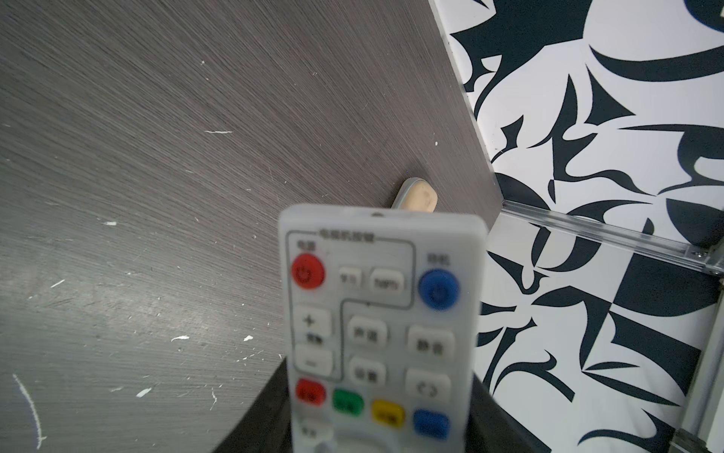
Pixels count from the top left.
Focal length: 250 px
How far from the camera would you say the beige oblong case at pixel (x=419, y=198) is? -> I'd say 42.1 cm.
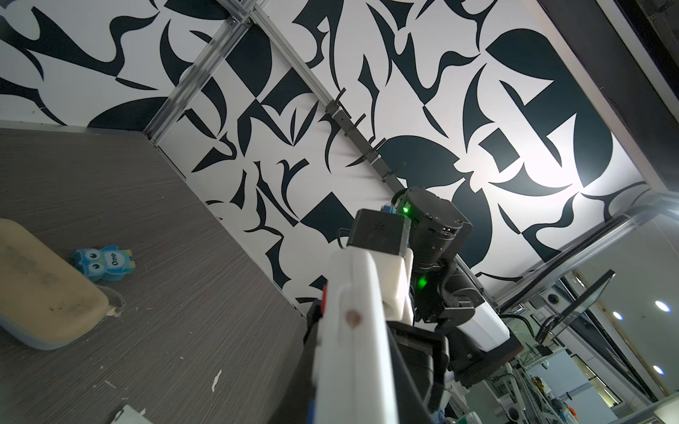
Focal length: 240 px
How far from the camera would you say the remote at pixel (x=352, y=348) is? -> I'd say 6.2 cm.
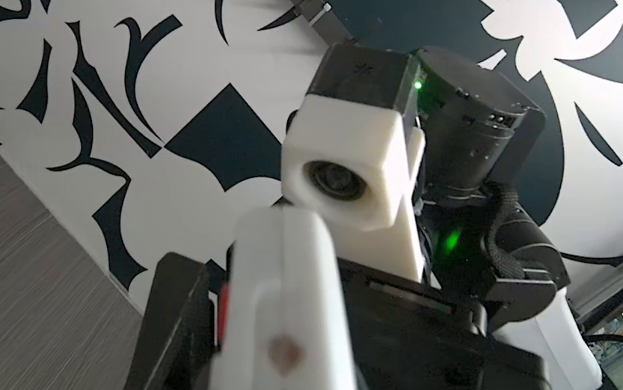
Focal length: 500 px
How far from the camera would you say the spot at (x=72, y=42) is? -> I'd say 67.2 cm.
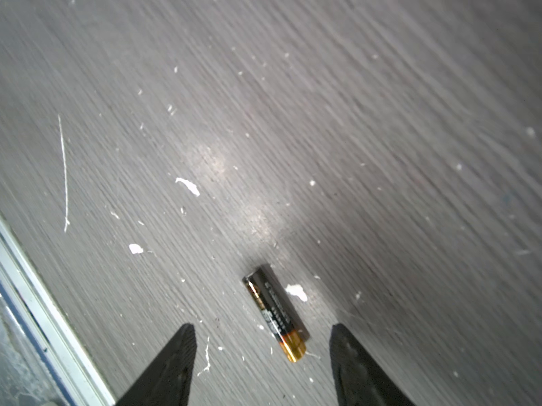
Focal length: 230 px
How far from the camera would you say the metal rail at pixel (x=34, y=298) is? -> I'd say 20.0 cm.
